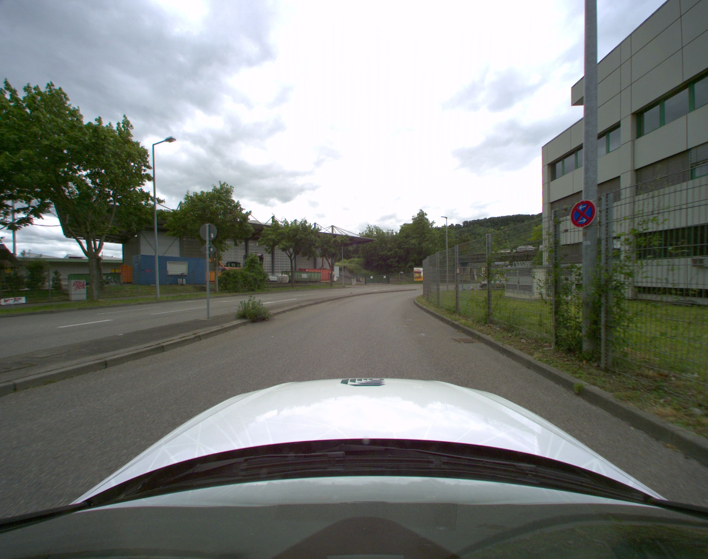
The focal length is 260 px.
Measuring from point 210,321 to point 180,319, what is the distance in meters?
2.61

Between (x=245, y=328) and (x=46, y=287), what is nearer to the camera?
(x=245, y=328)

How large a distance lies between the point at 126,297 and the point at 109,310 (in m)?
8.18

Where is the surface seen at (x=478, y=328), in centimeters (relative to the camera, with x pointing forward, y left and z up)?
(692, -313, -130)

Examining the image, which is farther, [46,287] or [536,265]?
[46,287]

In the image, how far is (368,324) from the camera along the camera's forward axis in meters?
8.77

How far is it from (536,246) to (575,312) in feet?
17.4

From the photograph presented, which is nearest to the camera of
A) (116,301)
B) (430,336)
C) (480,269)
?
(430,336)

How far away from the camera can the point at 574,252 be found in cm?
2179

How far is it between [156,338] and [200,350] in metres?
1.50

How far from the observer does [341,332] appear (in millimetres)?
7395

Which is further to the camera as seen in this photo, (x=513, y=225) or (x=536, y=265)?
(x=513, y=225)

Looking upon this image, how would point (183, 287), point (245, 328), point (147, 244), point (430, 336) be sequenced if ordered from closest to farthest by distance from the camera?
point (430, 336) → point (245, 328) → point (183, 287) → point (147, 244)

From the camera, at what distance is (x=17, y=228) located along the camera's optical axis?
589 inches

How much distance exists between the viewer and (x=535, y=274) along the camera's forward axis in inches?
208

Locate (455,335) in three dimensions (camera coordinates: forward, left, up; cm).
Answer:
(695, -253, -150)

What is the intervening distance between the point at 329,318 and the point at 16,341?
27.1ft

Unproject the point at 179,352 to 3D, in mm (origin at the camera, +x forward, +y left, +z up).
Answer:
(5555, 3776, -1549)

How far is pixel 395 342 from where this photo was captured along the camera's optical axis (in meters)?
6.38

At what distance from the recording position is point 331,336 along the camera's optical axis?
7.03 metres

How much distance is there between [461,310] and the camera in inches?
362

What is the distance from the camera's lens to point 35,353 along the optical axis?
201 inches

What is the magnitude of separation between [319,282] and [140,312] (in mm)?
33266
